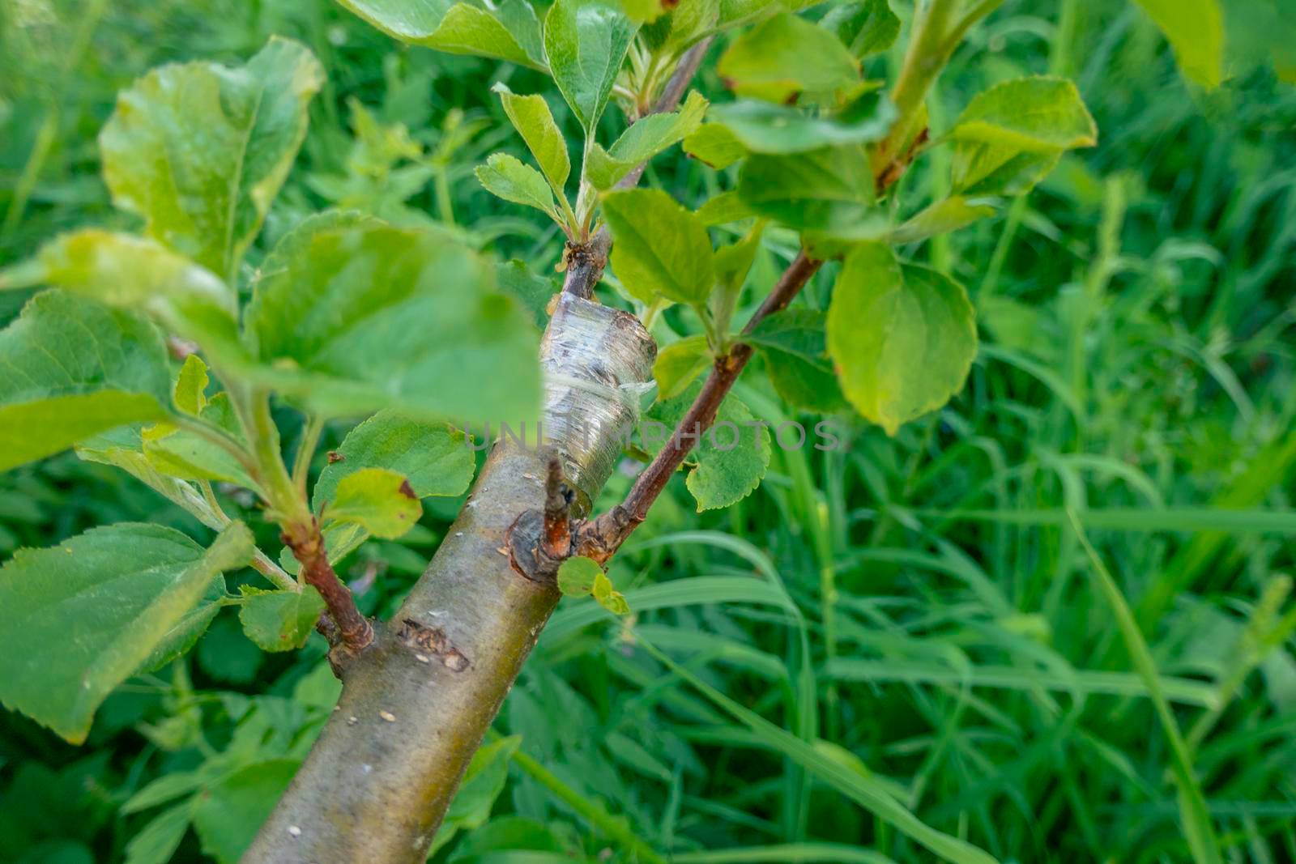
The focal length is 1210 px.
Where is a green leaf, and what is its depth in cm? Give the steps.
Pixel: (390, 326)
Opposite edges: (253, 291), (538, 365)
Size in the image = √((538 − 253)² + (365 − 291)²) = 294 px
True size ≈ 4.6 cm
Distance from the camera = focal length × true size ÷ size in the image = 1210 × 4.6 ÷ 294 = 18.9 cm
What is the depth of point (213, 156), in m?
0.212
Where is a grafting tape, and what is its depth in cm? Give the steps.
Pixel: (593, 388)
Opposite edges: (582, 514), (598, 304)
Size in the image = √((598 − 582)² + (514 − 304)²) = 211 px
True size ≈ 5.3 cm
Distance from the camera = focal length × true size ÷ size in the image = 1210 × 5.3 ÷ 211 = 30.4 cm
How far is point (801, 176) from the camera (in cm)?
21.2
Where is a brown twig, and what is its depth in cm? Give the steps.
Pixel: (688, 427)
Opposite edges: (593, 557), (810, 259)
Size in the image = √((810 − 593)² + (557 − 259)²) = 369 px
True size ≈ 8.1 cm
Distance from the camera = focal length × true size ÷ size in the image = 1210 × 8.1 ÷ 369 = 26.6 cm
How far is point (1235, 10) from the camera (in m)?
0.194
